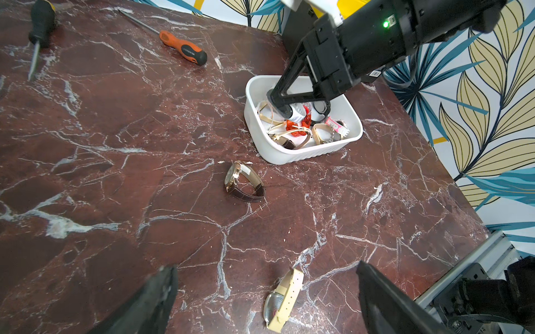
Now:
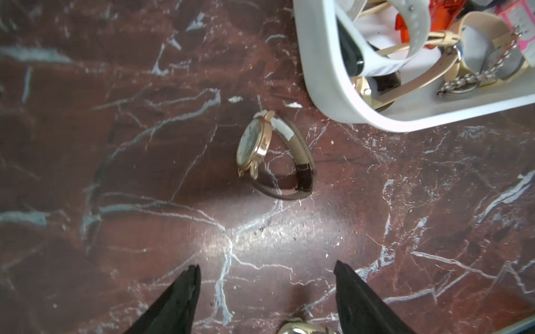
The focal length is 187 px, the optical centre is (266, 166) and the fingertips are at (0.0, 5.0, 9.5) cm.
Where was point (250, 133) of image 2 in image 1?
[230, 170]
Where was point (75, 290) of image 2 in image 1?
[126, 275]
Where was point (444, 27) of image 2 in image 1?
[307, 127]
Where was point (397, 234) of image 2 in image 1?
[322, 224]
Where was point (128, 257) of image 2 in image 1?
[162, 248]
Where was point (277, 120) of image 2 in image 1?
[241, 164]
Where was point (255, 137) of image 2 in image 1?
[233, 170]
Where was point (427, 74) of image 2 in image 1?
[305, 141]
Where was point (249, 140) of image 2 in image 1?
[230, 172]
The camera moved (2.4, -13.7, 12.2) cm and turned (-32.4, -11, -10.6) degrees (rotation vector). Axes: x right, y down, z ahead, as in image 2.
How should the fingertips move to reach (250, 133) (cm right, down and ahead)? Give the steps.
In image 1: (230, 170)
Lens distortion: small
With the camera's turn undone = (230, 170) rotated by (32.4, 11, 10.6) degrees = (275, 50)
Shift in y = 50 − 133 = -83 px
Pixels from centre = 50 − 166 = -116 px
Depth = (focal length × move down − pixels from centre × move ahead) ÷ shift = (187 × (-13.7) − (-116) × 12.2) ÷ (-83) = (-2561.9 − (-1415.2)) ÷ (-83) = -1146.7 ÷ (-83) = 13.8 cm
Right of the camera ≈ -1.2 cm
Down from the camera ≈ -2.2 cm
From the fingertips = (right, down, depth) − fingertips = (-1.2, -2.2, 13.8) − (0.0, 5.0, 9.5) = (-1.2, -7.2, 4.3) cm
Would closing now pinch that exact spot? no
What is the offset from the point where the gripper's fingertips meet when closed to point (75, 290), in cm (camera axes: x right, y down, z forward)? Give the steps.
In image 1: (126, 275)
Lens distortion: small
With the camera's turn undone = (126, 275) rotated by (32.4, 11, 10.6) degrees = (181, 136)
Shift in y = 136 − 290 = -154 px
Pixels from centre = 136 − 166 = -30 px
Depth = (focal length × move down − pixels from centre × move ahead) ÷ shift = (187 × (-13.7) − (-30) × 12.2) ÷ (-154) = (-2561.9 − (-366)) ÷ (-154) = -2195.9 ÷ (-154) = 14.3 cm
Right of the camera ≈ -14.7 cm
Down from the camera ≈ 9.0 cm
From the fingertips = (right, down, depth) − fingertips = (-14.7, 9.0, 14.3) − (0.0, 5.0, 9.5) = (-14.7, 4.0, 4.8) cm
Would closing now pinch that exact spot? no
